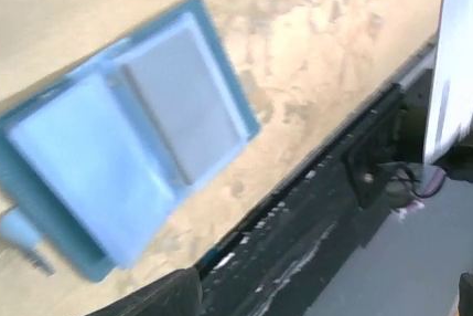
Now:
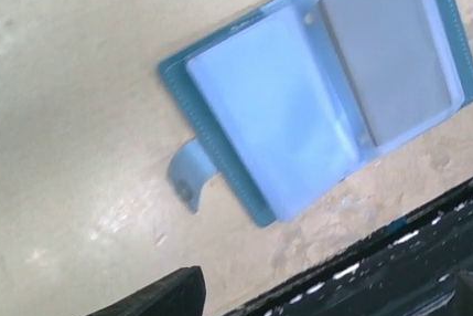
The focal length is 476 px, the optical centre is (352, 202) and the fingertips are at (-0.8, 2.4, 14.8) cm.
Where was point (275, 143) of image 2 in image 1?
[104, 198]
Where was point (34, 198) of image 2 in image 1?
out of view
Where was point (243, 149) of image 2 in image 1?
[79, 209]
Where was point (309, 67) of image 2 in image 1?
[121, 125]
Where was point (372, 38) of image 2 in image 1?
[171, 93]
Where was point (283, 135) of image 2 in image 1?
[110, 189]
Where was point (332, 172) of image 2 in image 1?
[156, 215]
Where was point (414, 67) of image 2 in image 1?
[208, 114]
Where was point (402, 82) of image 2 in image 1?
[201, 127]
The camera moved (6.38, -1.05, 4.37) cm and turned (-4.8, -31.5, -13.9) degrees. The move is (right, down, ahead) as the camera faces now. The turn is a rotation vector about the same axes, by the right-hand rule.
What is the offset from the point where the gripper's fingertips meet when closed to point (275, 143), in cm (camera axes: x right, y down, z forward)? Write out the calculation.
Match in image 1: (104, 198)
Lens distortion: small
Corrected for the turn = (104, 198) rotated by (4.8, 31.5, 13.9) degrees = (394, 137)
Disparity in x = 394 − 275 = 119 px
Pixels from centre = 394 − 352 = 42 px
Depth = (focal length × move right − pixels from centre × move ahead) ÷ disparity = (476 × 6.38 − 42 × 4.37) ÷ 119 = (3036.88 − 183.54) ÷ 119 = 2853.34 ÷ 119 = 24.0 cm
Right of the camera = (x − centre x) × depth ÷ focal length = (275 − 352) × 24.0 ÷ 476 = -3.9 cm
Down from the camera = (y − centre y) × depth ÷ focal length = (143 − 202) × 24.0 ÷ 476 = -3.0 cm
From the fingertips = (right, down, depth) − fingertips = (-3.9, -3.0, 24.0) − (-0.8, 2.4, 14.8) = (-3.1, -5.4, 9.2) cm
Between the fingers? no
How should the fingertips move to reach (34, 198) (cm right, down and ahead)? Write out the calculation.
Match in image 1: out of view, so can't triangulate
Estimated depth ≈ 22.9 cm
Right of the camera ≈ -15.5 cm
Down from the camera ≈ -0.2 cm
From the fingertips = (right, down, depth) − fingertips = (-15.5, -0.2, 22.9) − (-0.8, 2.4, 14.8) = (-14.7, -2.6, 8.1) cm
Between the fingers? no
